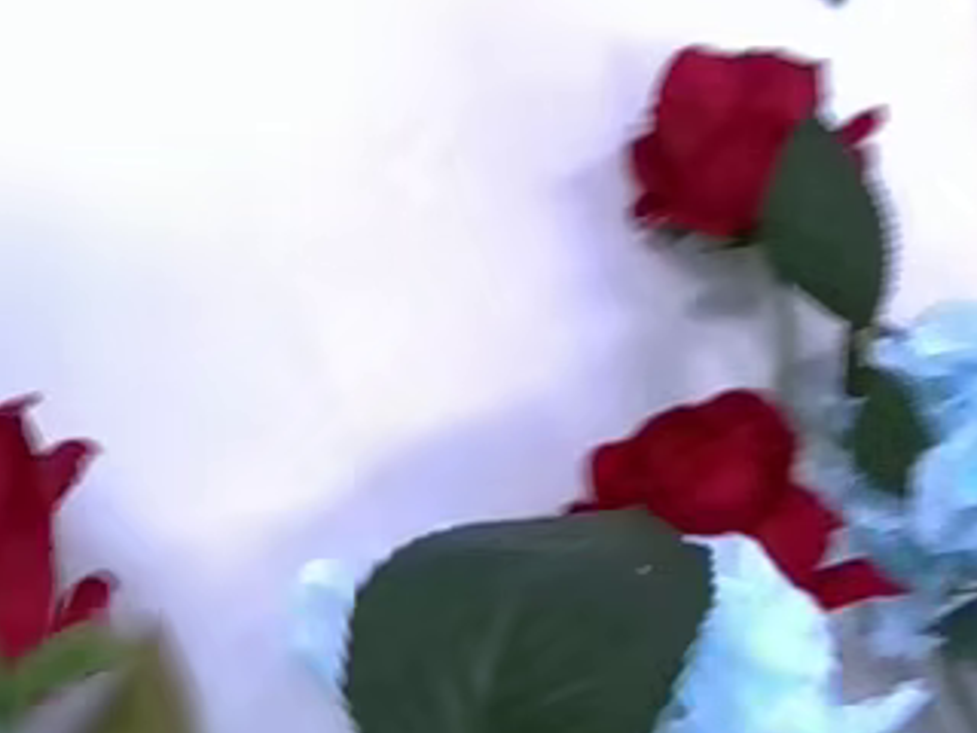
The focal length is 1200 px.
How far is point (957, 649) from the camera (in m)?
0.341
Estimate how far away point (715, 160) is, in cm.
41.3
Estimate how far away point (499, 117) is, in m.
0.443
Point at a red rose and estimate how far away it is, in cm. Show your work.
Position in the image: (715, 142)
Edge pixels: (677, 227), (760, 54)
Size in the image = sqrt((760 - 677)^2 + (227 - 54)^2) = 192 px
True size: about 6.7 cm
Distance from the camera = focal length * true size / size in the image = 1200 * 6.7 / 192 = 41.9 cm
